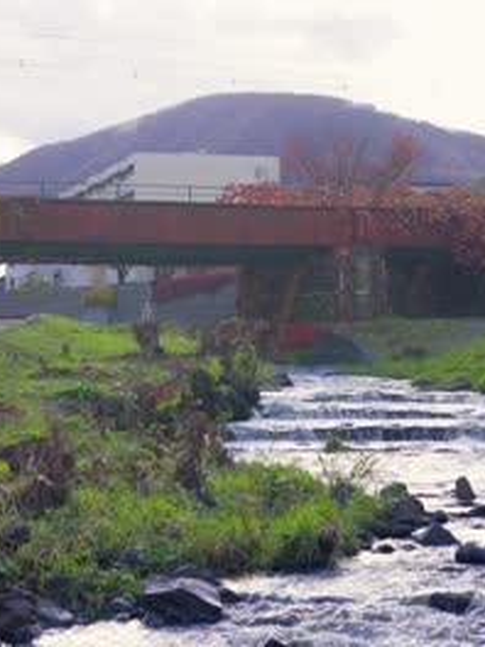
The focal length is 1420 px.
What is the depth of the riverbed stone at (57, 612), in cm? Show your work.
Opposite edges: (36, 604), (73, 623)
Real span ≈ 29.6 cm
Span in pixels = √((73 − 36)² + (623 − 604)²) = 42 px
Depth = focal length × real span / span in pixels = 1420 × 29.6 / 42 = 1000.8 cm
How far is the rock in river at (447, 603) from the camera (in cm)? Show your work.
Opposite edges: (425, 602), (472, 603)
Real span ≈ 34.8 cm
Span in pixels = √((472 − 425)² + (603 − 602)²) = 47 px
Depth = focal length × real span / span in pixels = 1420 × 34.8 / 47 = 1051.4 cm
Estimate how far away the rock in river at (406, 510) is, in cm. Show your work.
Opposite edges: (385, 510), (427, 513)
Real span ≈ 40.4 cm
Span in pixels = √((427 − 385)² + (513 − 510)²) = 42 px
Depth = focal length × real span / span in pixels = 1420 × 40.4 / 42 = 1365.9 cm
